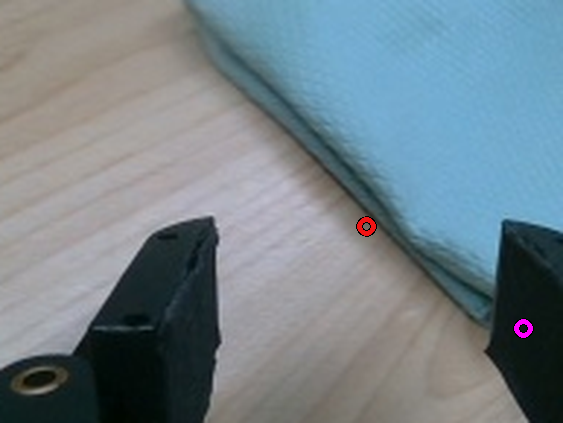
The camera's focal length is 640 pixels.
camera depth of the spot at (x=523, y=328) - 85 mm
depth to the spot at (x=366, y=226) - 148 mm
